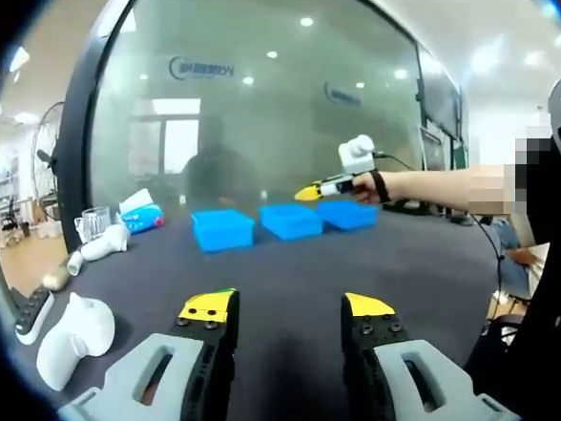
quick check: the dark worktop near (x=296, y=275) or the surface at (x=202, y=172) closer to cam? Use a full sentence. Comparing the dark worktop near (x=296, y=275) with the surface at (x=202, y=172), the nearer to the camera is the dark worktop near (x=296, y=275).
Quick one: depth of the surface at (x=208, y=250) in m? A rough figure will do. Use a full sentence. The surface at (x=208, y=250) lies at roughly 0.38 meters from the camera.
How much extra distance from the camera does the surface at (x=394, y=223) have compared with the surface at (x=277, y=343) in m? A rough figure will do. Use a full sentence. From the camera, the surface at (x=394, y=223) is more distant than the surface at (x=277, y=343) by 0.42 meters.
Let me know how far beyond the surface at (x=345, y=285) the surface at (x=193, y=263) sits along the viewing direction. [m] A rough figure will do. Use a full sentence. The surface at (x=193, y=263) sits deeper in the scene than the surface at (x=345, y=285), by 0.07 meters.
